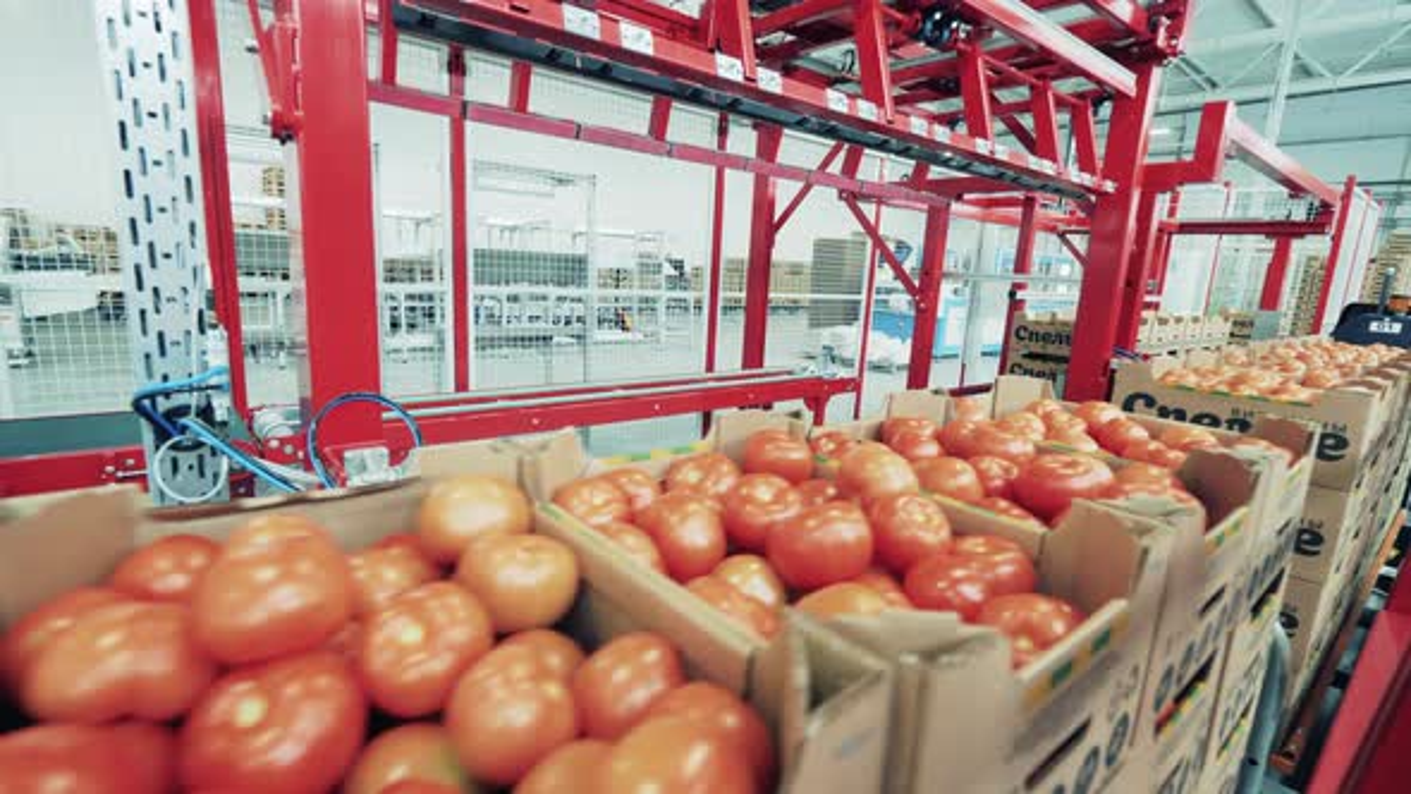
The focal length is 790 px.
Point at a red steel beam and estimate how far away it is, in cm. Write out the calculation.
Pixel: (1113, 240)
Edges: (1082, 398), (1144, 65)
Size in pixels = sqrt((1144 - 1082)^2 + (398 - 65)^2) = 339 px
True size ≈ 93.2 cm
Distance = focal length * true size / size in pixels = 790 * 93.2 / 339 = 217.2 cm
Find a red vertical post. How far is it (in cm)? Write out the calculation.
Pixel: (460, 230)
Edges: (455, 49), (462, 391)
Size in pixels = sqrt((462 - 455)^2 + (391 - 49)^2) = 342 px
True size ≈ 109.5 cm
Distance = focal length * true size / size in pixels = 790 * 109.5 / 342 = 252.9 cm
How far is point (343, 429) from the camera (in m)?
1.09
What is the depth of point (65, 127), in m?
2.40
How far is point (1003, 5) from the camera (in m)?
1.54
